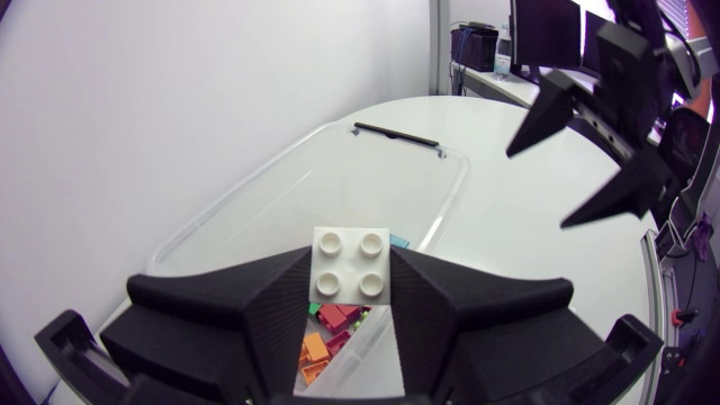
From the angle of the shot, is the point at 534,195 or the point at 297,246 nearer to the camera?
the point at 297,246

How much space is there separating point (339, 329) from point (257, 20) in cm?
56.7

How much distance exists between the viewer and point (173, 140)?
371 millimetres

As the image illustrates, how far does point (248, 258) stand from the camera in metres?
0.257

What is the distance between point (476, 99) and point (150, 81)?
94.3 cm

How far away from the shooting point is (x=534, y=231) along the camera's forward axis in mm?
351

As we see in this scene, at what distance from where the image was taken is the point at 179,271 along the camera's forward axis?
0.623 feet

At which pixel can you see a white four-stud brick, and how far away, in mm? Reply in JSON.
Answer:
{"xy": [351, 267], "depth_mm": 93}

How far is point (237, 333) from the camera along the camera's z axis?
39 mm

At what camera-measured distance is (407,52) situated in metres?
1.042

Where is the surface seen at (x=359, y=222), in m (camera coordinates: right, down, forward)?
(0.015, 0.060, 0.391)

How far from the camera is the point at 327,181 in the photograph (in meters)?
0.339

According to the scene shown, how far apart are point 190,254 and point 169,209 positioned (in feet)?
0.888

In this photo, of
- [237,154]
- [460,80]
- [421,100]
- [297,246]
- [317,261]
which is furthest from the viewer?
[460,80]

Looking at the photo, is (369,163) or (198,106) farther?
(198,106)

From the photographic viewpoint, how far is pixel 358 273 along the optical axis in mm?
92

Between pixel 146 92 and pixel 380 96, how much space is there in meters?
0.811

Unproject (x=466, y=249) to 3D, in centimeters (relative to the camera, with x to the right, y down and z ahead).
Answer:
(17.9, 10.1, 35.3)
